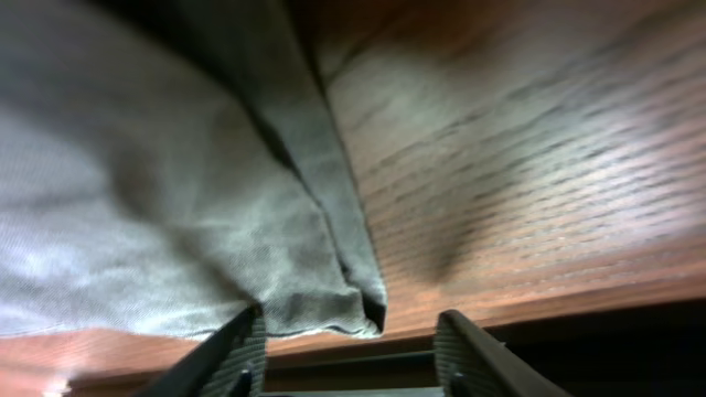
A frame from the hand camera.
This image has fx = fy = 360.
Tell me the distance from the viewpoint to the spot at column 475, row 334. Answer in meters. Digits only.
0.075
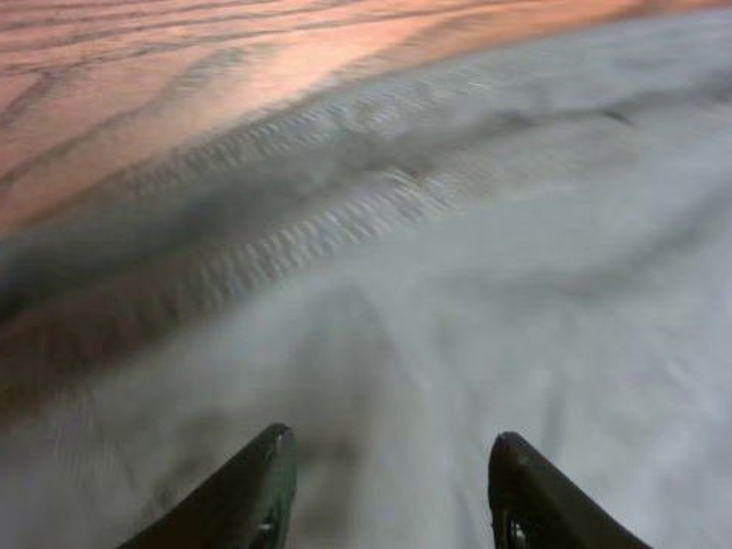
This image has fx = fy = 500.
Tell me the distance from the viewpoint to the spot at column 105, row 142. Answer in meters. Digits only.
0.151
